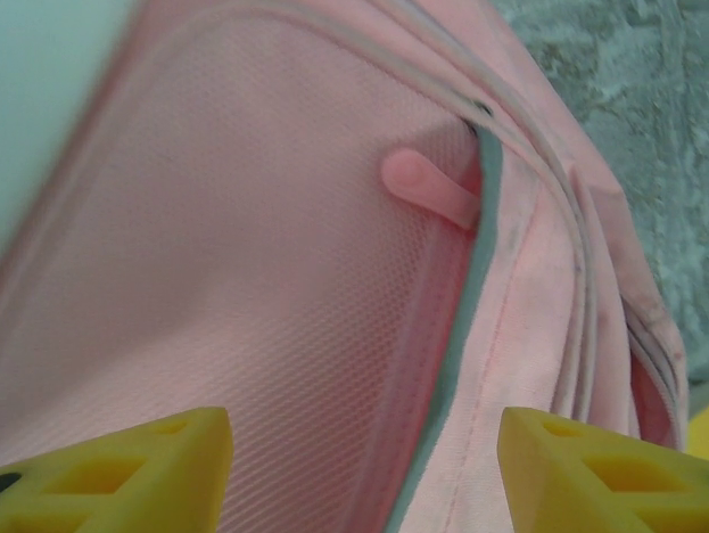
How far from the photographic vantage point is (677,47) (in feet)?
0.819

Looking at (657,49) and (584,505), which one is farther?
(657,49)

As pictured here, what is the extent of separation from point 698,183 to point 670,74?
2.59 inches

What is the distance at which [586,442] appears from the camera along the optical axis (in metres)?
0.073

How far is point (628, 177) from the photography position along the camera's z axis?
24.3cm

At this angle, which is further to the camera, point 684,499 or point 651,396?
point 651,396

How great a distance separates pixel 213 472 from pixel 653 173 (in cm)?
27.2

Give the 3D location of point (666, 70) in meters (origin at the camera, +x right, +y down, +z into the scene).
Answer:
(0.177, -0.111, 0.248)

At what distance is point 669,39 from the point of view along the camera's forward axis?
247 millimetres

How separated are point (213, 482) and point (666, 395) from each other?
17.8cm

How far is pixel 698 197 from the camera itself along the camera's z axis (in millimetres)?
261

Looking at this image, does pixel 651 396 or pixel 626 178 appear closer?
pixel 651 396

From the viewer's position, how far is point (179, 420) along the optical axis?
83mm

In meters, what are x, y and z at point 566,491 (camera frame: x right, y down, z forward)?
(0.031, 0.033, 0.065)

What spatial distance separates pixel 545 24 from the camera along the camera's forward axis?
221 mm

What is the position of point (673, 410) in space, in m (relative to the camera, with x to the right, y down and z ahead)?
(0.128, 0.058, 0.176)

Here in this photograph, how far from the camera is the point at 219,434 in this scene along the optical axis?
3.48 inches

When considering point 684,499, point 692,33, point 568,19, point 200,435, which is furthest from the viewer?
point 692,33

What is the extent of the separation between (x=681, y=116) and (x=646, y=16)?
59mm

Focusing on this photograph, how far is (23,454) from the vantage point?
11.5 cm

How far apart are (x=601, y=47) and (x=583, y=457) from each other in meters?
0.239

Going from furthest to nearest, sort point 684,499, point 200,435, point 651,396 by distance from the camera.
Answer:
1. point 651,396
2. point 200,435
3. point 684,499

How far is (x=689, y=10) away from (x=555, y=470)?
0.301 m
